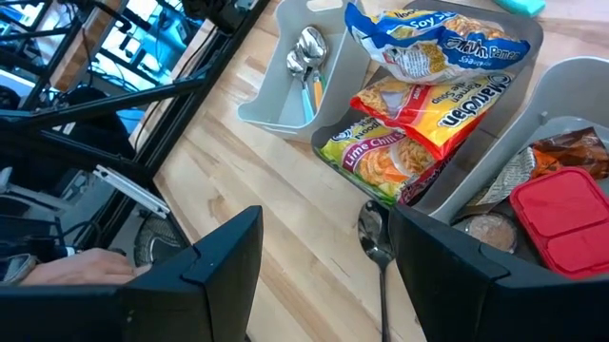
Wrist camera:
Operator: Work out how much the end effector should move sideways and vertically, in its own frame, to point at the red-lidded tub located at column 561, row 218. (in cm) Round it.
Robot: Right: 16 centimeters / down: 4 centimeters.
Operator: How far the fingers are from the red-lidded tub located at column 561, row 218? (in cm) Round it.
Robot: Roughly 18 centimeters.
